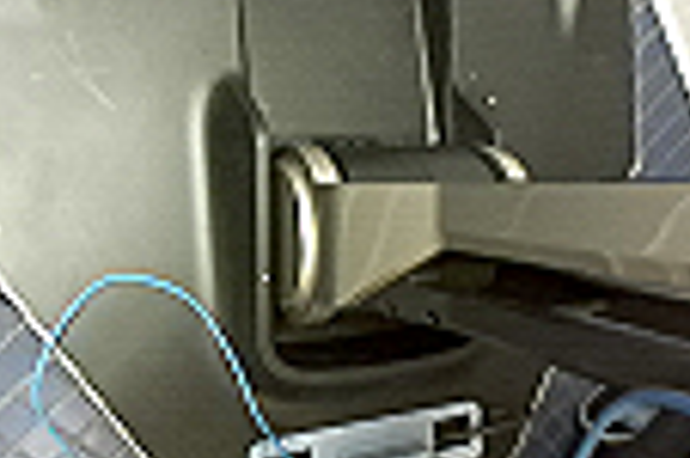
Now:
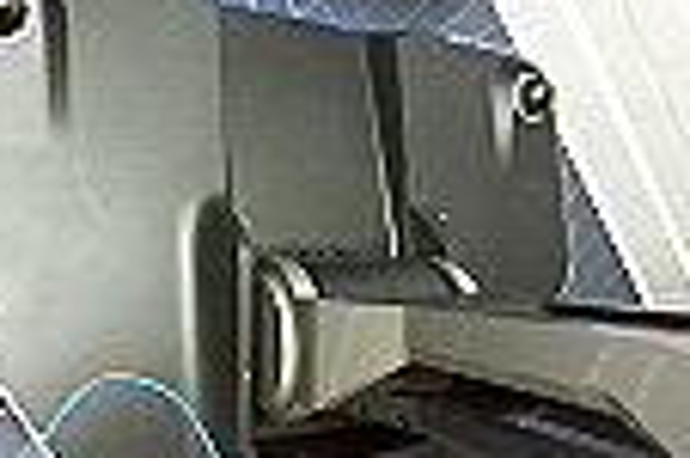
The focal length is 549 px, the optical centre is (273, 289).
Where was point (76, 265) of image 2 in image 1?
[77, 155]
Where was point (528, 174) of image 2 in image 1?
[595, 47]
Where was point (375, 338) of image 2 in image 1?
[405, 225]
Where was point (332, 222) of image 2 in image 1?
[363, 107]
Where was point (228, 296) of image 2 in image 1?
[244, 188]
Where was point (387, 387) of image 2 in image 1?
[419, 280]
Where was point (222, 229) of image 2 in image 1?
[238, 114]
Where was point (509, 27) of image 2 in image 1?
out of view
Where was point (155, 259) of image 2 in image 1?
[164, 148]
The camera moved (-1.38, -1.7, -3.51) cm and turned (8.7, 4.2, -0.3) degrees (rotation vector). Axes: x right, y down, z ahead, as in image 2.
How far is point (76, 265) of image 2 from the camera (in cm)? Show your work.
Match in image 1: (77, 155)
Lens distortion: small
With the camera's turn undone = (77, 155) rotated by (-8.7, -4.2, 0.3) degrees = (36, 237)
Disparity in x = 36 − 76 = -40 px
Pixels from centre = 36 − 273 = -237 px
Depth = (focal length × move right − pixels from centre × move ahead) ÷ disparity = (549 × (-1.38) − (-237) × (-3.51)) ÷ (-40) = (-757.62 − 831.87) ÷ (-40) = -1589.49 ÷ (-40) = 39.7 cm
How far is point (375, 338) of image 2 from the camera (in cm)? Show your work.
Match in image 1: (405, 225)
Lens distortion: small
With the camera's turn undone = (405, 225) rotated by (-8.7, -4.2, 0.3) degrees = (362, 310)
Disparity in y = 310 − 338 = -28 px
Pixels from centre = 310 − 289 = 21 px
Depth = (focal length × move down − pixels from centre × move ahead) ÷ disparity = (549 × (-1.7) − 21 × (-3.51)) ÷ (-28) = (-933.3 − (-73.71)) ÷ (-28) = -859.59 ÷ (-28) = 30.7 cm
